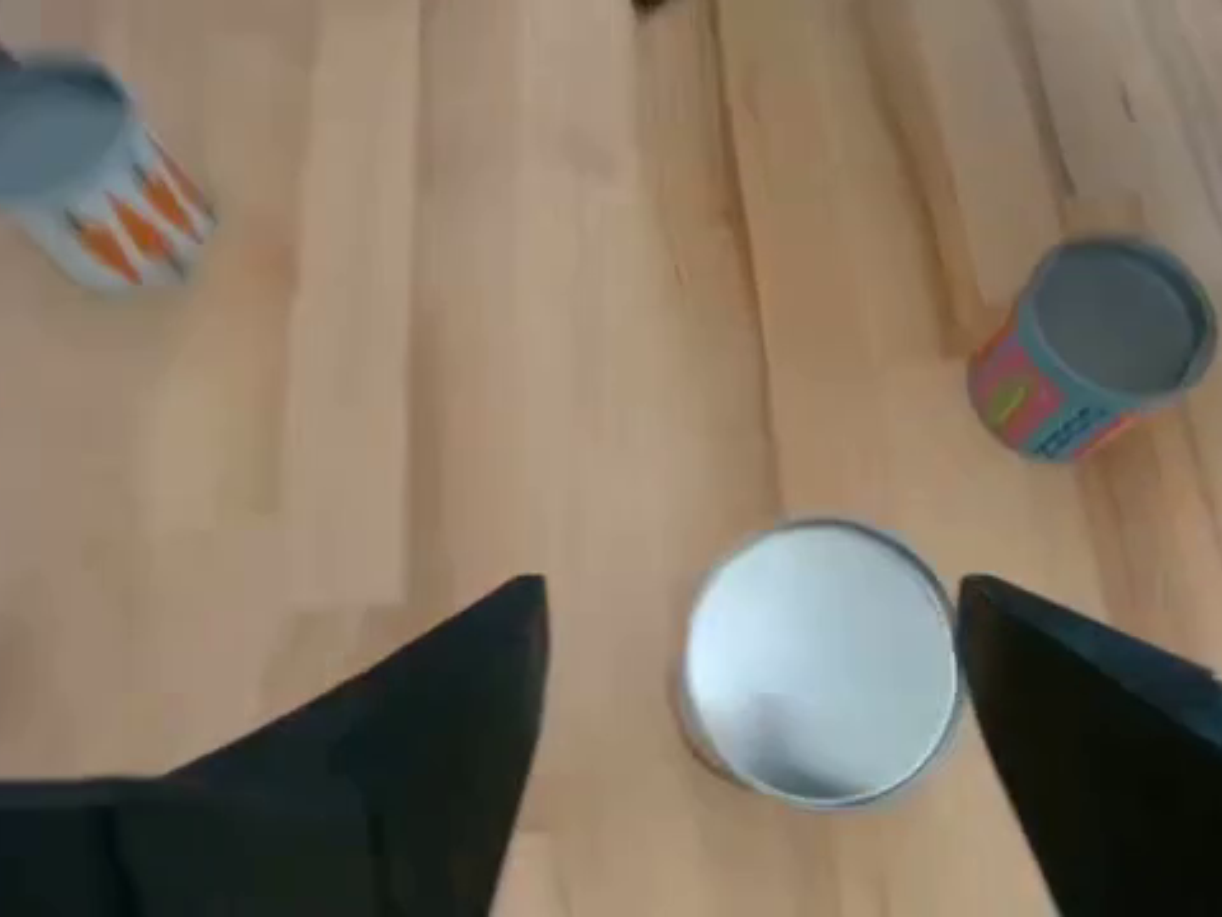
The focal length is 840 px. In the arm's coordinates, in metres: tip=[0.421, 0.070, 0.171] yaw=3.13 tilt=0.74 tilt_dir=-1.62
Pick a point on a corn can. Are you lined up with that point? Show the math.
Corn can: pixel (821, 661)
Spot straight below the gripper: (716, 686)
Gap right in the image ≈ 0.024 m
Gap up in the image ≈ 0.006 m
Image right, in the arm's axes = (cos(yaw), sin(yaw)) = (cos(3.13), sin(3.13)) = (-1.000, 0.012)
Image up, in the arm's axes = (-sin(yaw), cos(yaw)) = (-0.012, -1.000)
Move = gap right * image right + gap up * image up = 0.024 * (-1.000, 0.012) + 0.006 * (-0.012, -1.000) = (-0.024, -0.006) m
New position = tip + move = (0.421, 0.070) + (-0.024, -0.006) = (0.397, 0.064) m
Length of the move = sqrt((-0.024)^2 + (-0.006)^2) = 0.025 m
Lined up (within 0.02 m)? 0.025 >= 0.02, so no
